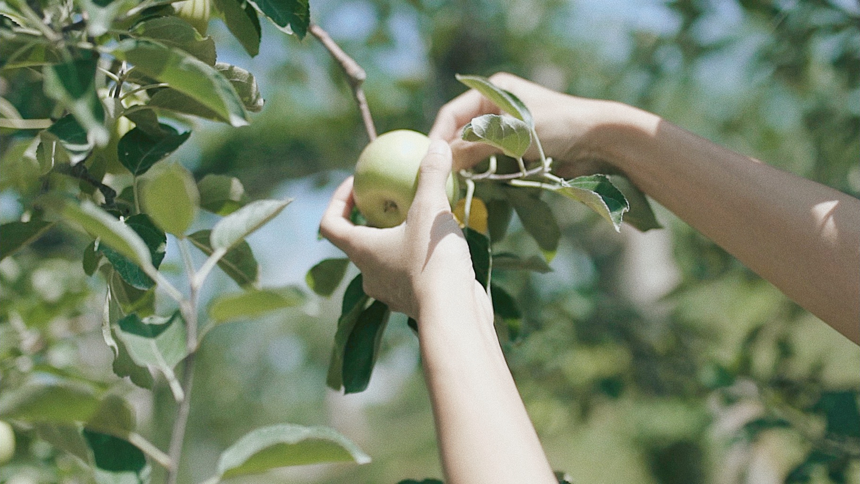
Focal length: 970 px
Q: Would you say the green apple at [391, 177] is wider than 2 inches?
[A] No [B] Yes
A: B
